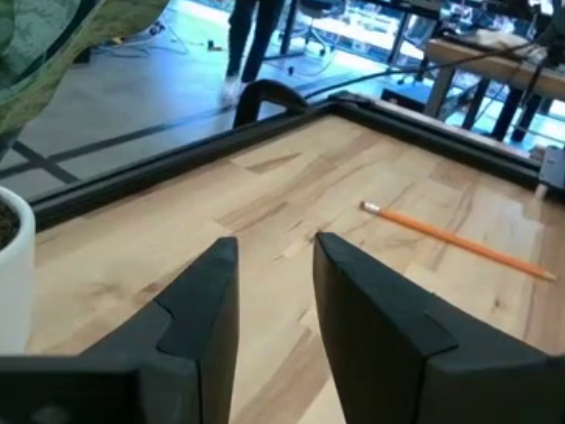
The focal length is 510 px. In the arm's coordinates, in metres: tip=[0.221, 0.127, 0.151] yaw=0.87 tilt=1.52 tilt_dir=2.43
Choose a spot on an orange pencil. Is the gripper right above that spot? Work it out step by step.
Orange pencil: at (386, 212)
Spot straight below the gripper: below the picture
Offset right in the picture ≈ 0.184 m
Offset up in the picture ≈ 0.362 m
Picture right, in the arm's axes = (cos(yaw), sin(yaw)) = (cos(0.87), sin(0.87)) = (0.645, 0.764)
Picture up, in the arm's axes = (-sin(yaw), cos(yaw)) = (-0.764, 0.645)
Move = offset right × picture right + offset up × picture up = 0.184 × (0.645, 0.764) + 0.362 × (-0.764, 0.645) = (-0.158, 0.374) m
Goal = tip + move = (0.221, 0.127) + (-0.158, 0.374) = (0.063, 0.501) m
Length of the move = √((-0.158)² + 0.374²) = 0.406 m
Lined up (within 0.02 m)? 0.406 ≥ 0.02, so no
